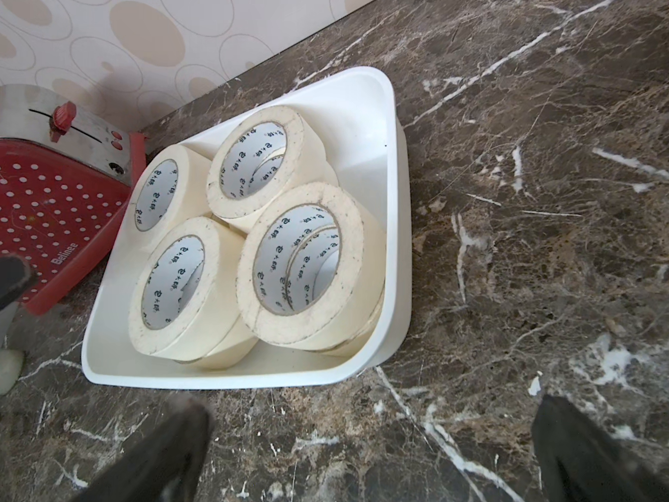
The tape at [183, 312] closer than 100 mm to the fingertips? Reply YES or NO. NO.
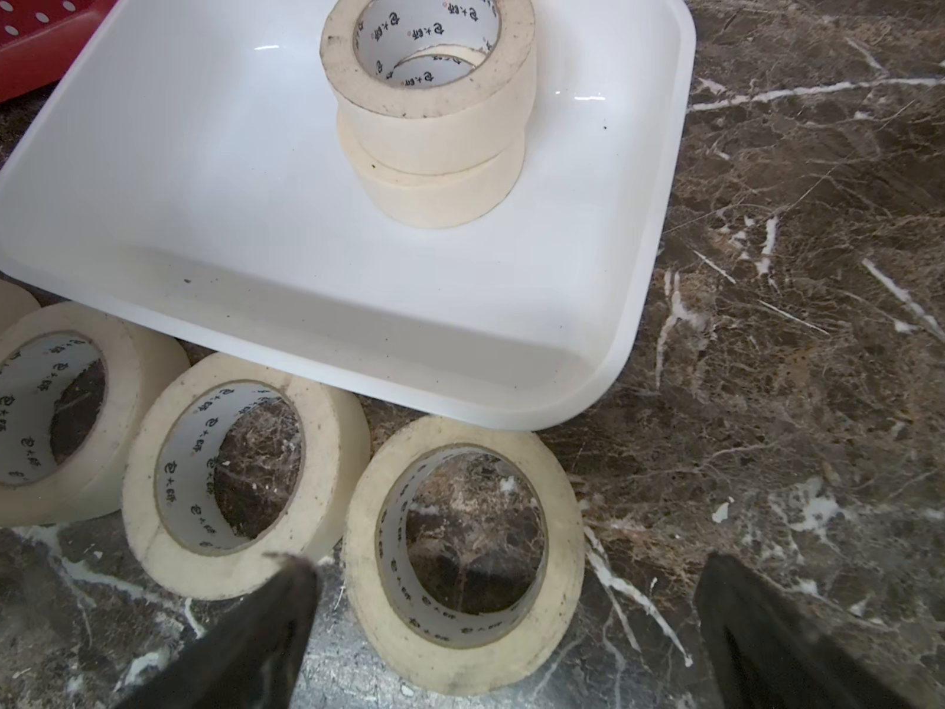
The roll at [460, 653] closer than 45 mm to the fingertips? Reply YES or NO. NO.
